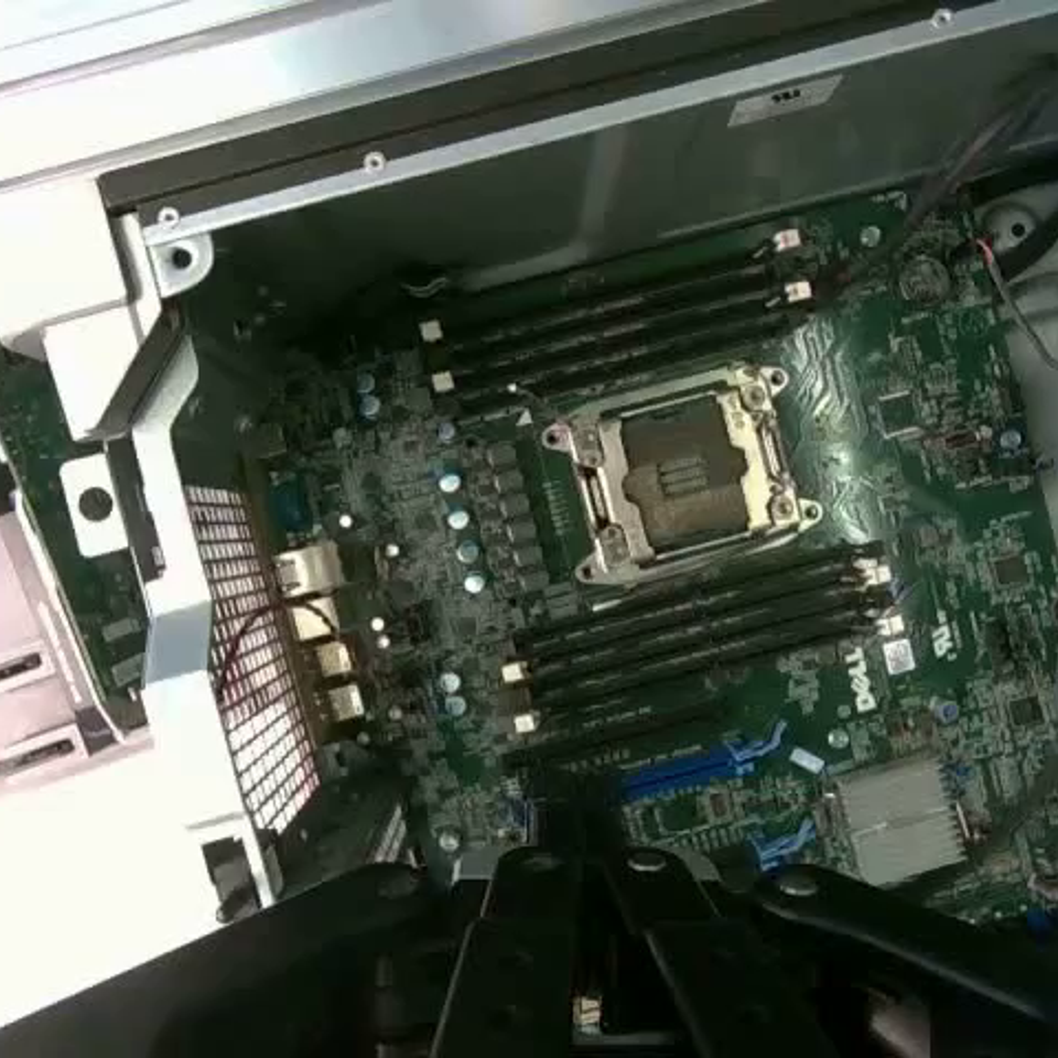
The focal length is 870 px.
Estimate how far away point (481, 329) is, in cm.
34.9
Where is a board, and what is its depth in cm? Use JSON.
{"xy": [898, 406], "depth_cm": 35.4}
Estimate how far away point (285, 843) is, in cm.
24.4
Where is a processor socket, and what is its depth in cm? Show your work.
Location: (682, 472)
Opposite edges: (583, 499), (781, 447)
Size in the image = sqrt((781 - 583)^2 + (499 - 447)^2) = 205 px
True size: about 8.3 cm
Depth = focal length * true size / size in the image = 870 * 8.3 / 205 = 35.2 cm
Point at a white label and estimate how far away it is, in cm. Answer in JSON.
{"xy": [898, 651], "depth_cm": 35.6}
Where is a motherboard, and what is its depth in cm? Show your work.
Location: (673, 527)
Opposite edges: (614, 260), (725, 856)
Size in the image = sqrt((725 - 614)^2 + (856 - 260)^2) = 606 px
True size: about 24.7 cm
Depth = focal length * true size / size in the image = 870 * 24.7 / 606 = 35.5 cm
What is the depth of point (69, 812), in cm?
37.1
